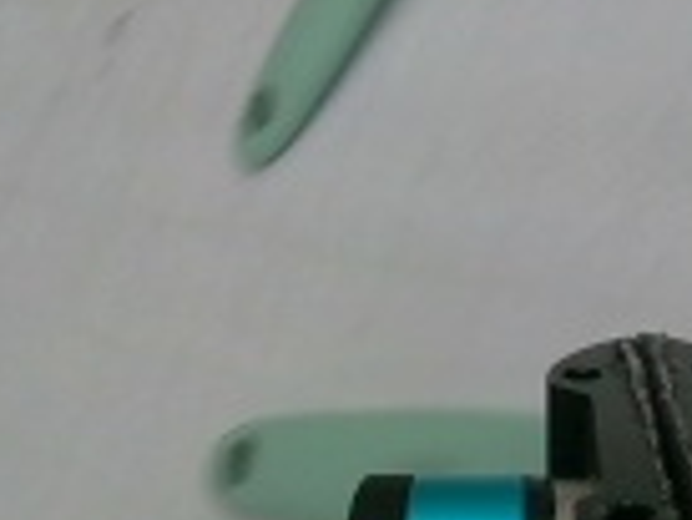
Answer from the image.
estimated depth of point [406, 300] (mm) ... 160
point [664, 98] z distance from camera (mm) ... 143
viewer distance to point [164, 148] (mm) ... 219
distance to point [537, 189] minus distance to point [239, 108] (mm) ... -57
